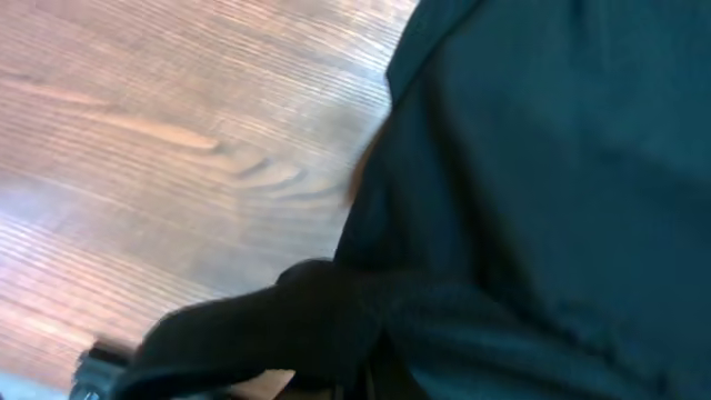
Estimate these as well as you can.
[request] Camera-to-spot at column 543, row 187 range, in cm?
[reply] Estimated at 27.5 cm.
[request] the depth at the spot at column 383, row 31, in cm?
[reply] That's 26.9 cm.
[request] Need depth of the spot at column 153, row 222 from the camera. Use cm.
[reply] 29.9 cm.
[request] What depth would a depth sensor at the camera report for the spot at column 172, row 232, in cm?
[reply] 30.0 cm, roughly.
